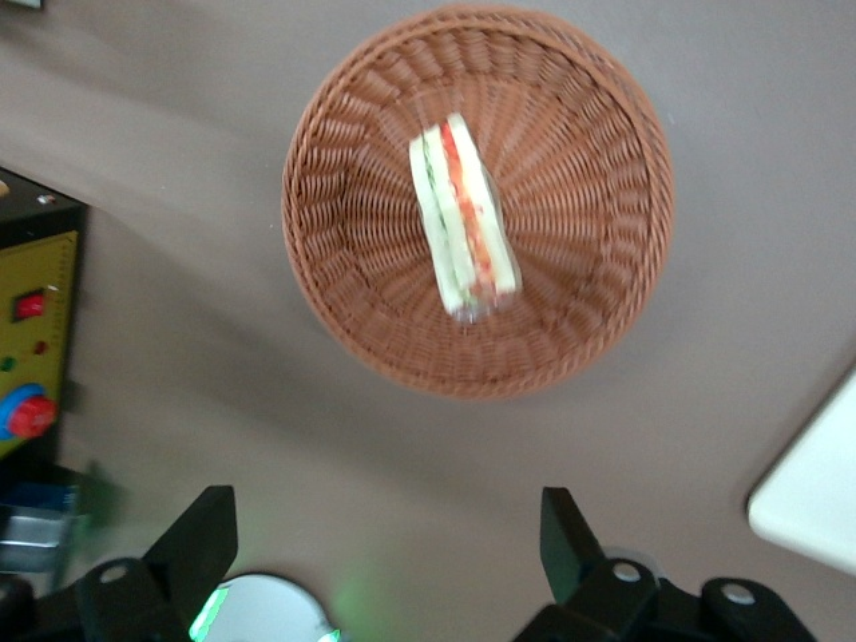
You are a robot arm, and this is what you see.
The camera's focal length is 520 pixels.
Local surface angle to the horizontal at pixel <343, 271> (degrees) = 58
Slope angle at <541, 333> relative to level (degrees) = 47
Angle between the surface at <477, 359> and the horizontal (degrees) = 51
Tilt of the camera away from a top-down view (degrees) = 23
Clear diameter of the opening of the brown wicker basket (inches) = 10.8
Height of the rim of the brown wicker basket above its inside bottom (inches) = 1.6
